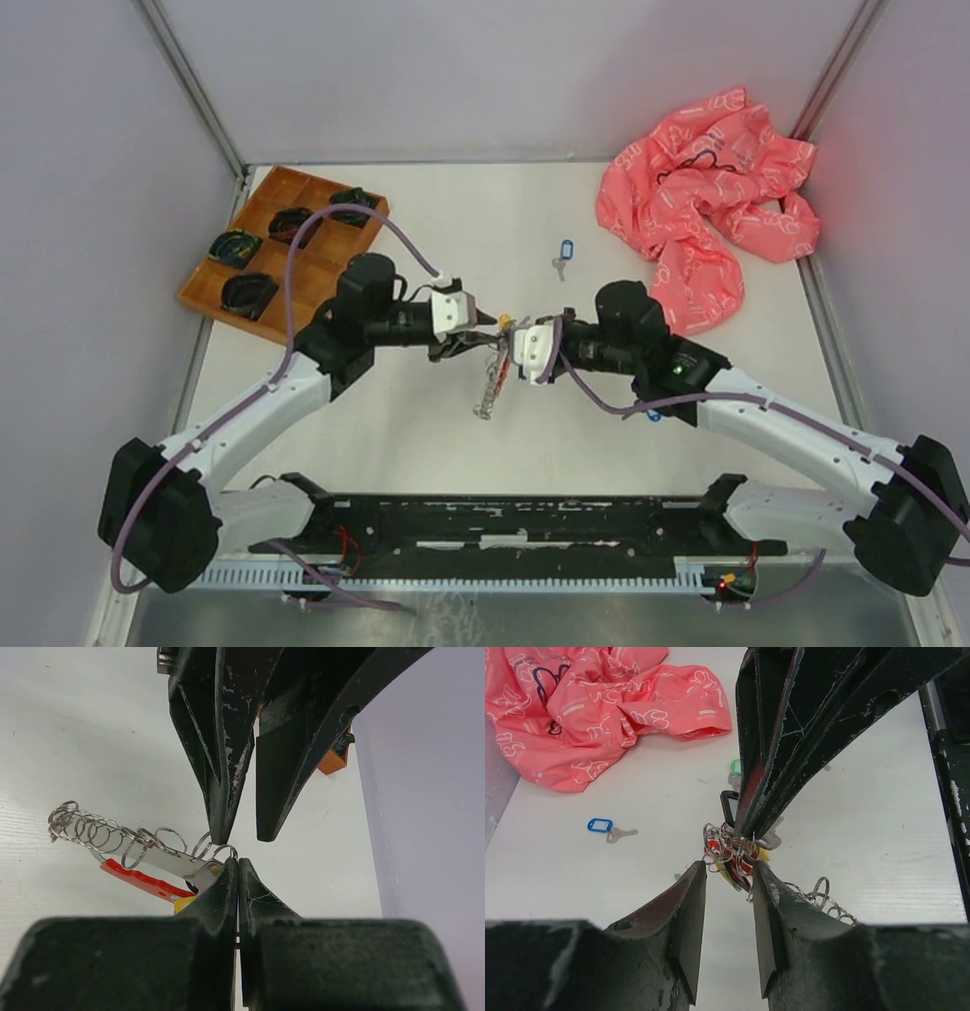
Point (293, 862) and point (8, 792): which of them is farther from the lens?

Point (293, 862)

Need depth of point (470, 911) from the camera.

Roughly 51.4cm

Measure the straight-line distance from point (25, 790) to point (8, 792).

Roughly 1.3cm

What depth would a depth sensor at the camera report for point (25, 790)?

Roughly 28.6cm

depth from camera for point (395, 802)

Roughly 64.7cm

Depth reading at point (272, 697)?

Roughly 15.3cm

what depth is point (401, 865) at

Roughly 62.0cm

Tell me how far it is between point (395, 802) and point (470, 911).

Roughly 25.0cm

